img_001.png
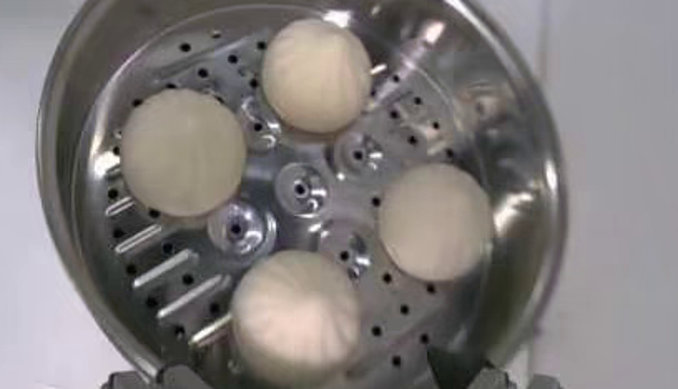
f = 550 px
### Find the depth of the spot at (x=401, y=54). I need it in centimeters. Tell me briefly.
Approximately 42 cm.

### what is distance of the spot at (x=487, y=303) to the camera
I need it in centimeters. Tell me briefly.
Roughly 35 cm from the viewpoint.

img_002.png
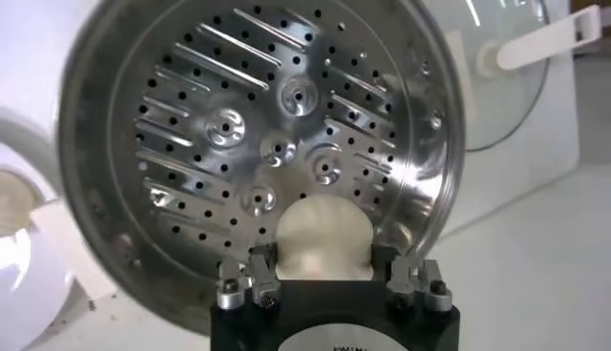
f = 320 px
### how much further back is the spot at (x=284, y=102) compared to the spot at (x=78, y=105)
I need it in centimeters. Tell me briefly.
Around 9 cm deeper.

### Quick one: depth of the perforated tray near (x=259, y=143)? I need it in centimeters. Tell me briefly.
I'd say 29 cm.

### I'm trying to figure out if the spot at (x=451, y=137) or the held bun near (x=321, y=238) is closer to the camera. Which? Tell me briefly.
The held bun near (x=321, y=238) is nearer.

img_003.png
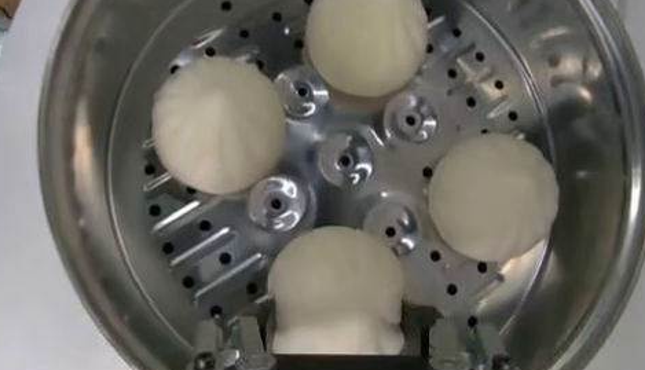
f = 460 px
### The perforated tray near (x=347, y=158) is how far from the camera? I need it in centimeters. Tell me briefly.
Close to 28 cm.

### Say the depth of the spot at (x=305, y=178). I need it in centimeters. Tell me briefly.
Roughly 28 cm.

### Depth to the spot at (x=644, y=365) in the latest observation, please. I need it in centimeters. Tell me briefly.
That's 42 cm.

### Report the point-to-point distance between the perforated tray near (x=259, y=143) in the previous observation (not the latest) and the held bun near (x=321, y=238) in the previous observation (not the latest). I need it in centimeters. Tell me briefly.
Estimated: 11 cm.

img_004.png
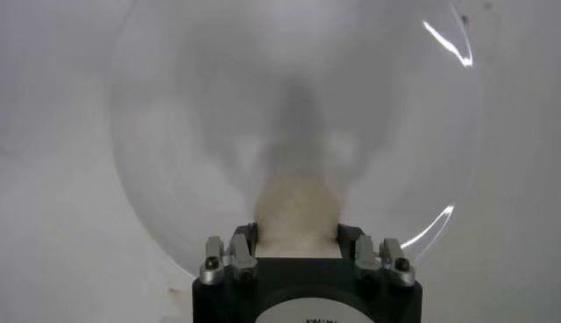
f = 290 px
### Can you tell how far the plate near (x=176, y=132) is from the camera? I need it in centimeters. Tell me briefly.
I'd estimate 24 cm.

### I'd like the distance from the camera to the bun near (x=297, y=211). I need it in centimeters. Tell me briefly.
It's roughly 25 cm from the lens.

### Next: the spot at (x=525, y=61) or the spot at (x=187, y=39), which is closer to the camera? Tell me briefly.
The spot at (x=187, y=39) is nearer.

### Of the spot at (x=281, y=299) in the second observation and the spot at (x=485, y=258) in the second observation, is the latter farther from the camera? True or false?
true

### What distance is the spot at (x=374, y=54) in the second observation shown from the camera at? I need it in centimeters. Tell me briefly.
About 30 cm from the camera.

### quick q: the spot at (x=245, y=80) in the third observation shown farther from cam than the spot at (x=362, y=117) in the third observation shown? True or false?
false

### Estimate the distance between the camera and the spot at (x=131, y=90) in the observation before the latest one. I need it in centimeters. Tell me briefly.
It's about 27 cm away.

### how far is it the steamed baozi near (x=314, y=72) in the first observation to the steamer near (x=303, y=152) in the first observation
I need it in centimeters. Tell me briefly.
Straight line: 5 cm.

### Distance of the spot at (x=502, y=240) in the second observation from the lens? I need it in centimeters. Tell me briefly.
Its depth is about 50 cm.

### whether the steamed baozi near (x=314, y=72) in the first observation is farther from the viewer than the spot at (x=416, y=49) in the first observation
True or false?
false

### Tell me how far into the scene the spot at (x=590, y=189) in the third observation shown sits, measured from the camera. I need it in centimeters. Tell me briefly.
25 cm, roughly.

